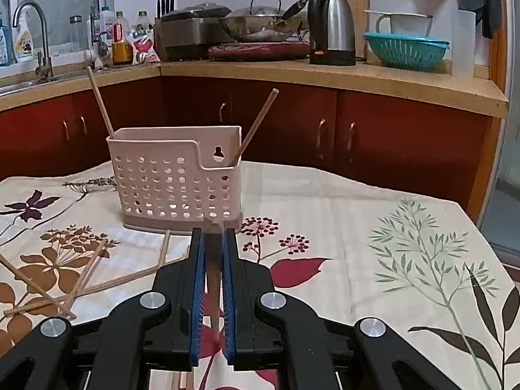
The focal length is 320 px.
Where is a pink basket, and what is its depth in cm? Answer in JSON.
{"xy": [175, 182], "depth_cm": 43.6}
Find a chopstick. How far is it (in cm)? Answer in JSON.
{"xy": [263, 112], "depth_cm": 35.0}
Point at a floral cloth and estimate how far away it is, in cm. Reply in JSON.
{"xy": [355, 249], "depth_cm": 39.6}
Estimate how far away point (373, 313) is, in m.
0.29
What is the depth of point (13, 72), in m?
1.25
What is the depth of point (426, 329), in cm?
24.8
